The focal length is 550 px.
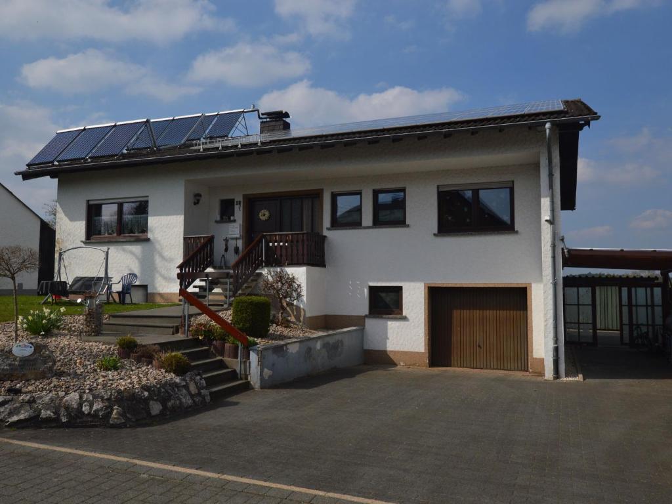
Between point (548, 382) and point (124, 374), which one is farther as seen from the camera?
point (548, 382)

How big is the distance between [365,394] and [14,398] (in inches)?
220

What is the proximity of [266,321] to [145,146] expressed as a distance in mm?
9150

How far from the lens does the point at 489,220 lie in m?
14.2

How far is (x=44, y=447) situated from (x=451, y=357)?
405 inches

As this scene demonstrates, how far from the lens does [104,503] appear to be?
4.86 meters

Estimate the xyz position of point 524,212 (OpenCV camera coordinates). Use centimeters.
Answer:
(471, -99, 1373)

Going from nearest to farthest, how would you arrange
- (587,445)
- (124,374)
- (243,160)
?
(587,445)
(124,374)
(243,160)

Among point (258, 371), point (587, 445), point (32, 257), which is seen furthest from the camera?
point (32, 257)

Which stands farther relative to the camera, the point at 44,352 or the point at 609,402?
the point at 609,402

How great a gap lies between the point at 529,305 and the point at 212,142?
1030 centimetres

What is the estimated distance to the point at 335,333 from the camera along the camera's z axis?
42.8 ft

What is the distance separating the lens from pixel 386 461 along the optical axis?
20.4 ft

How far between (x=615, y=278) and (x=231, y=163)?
14554 millimetres

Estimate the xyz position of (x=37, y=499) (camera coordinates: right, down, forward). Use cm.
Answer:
(-267, 221, 490)

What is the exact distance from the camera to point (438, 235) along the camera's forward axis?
14.3 metres

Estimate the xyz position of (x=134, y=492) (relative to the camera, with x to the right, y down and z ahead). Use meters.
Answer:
(-1.88, 2.25, 5.14)

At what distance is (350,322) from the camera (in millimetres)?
15102

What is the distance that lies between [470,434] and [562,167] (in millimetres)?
10279

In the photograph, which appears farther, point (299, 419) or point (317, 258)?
point (317, 258)

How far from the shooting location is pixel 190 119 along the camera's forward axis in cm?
1933

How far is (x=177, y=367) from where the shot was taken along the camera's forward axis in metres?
9.05

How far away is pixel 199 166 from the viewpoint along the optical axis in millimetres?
16359
